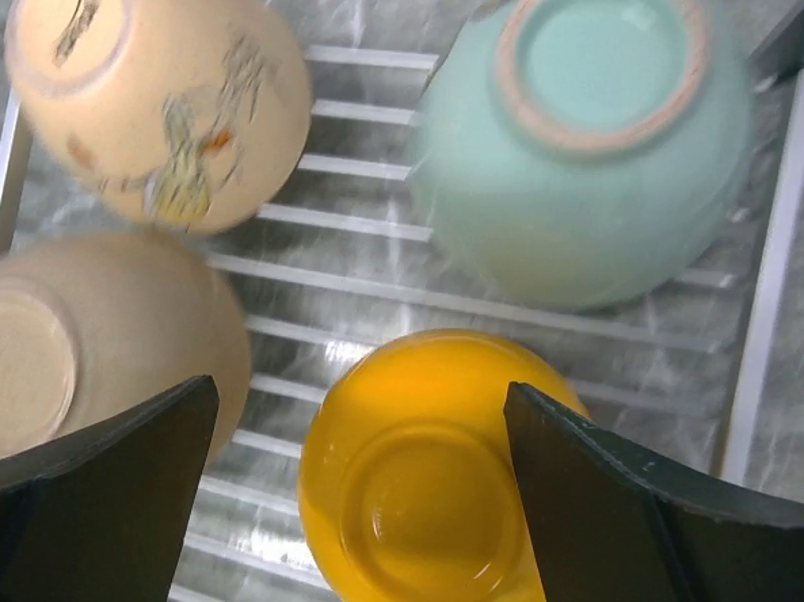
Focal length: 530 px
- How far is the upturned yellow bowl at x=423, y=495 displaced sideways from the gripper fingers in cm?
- right: 1.8 cm
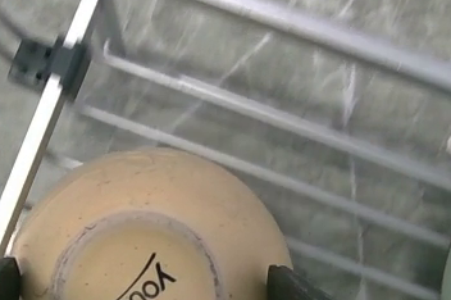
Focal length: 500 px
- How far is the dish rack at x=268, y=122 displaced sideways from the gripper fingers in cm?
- right: 5.8 cm
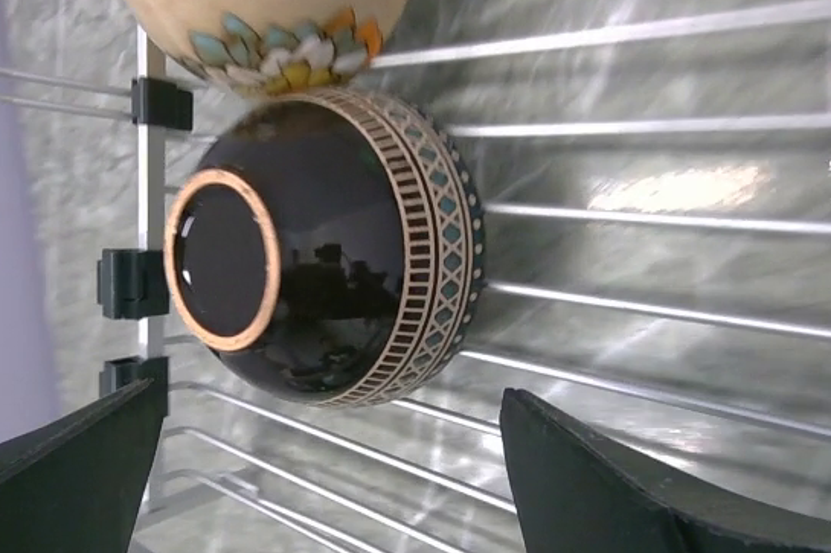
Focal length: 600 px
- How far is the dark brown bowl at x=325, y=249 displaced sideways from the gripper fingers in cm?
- left: 0.2 cm
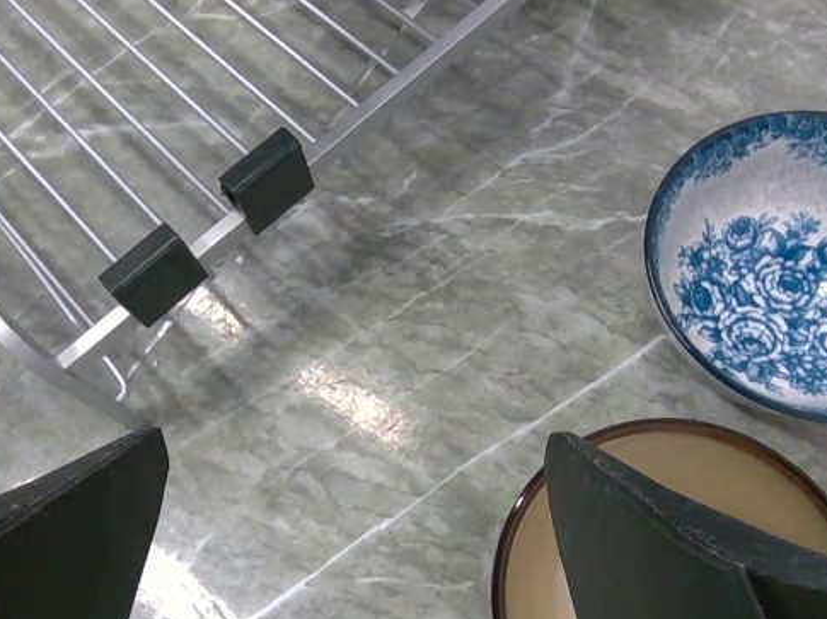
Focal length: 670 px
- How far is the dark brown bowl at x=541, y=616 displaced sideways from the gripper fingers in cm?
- right: 5.7 cm
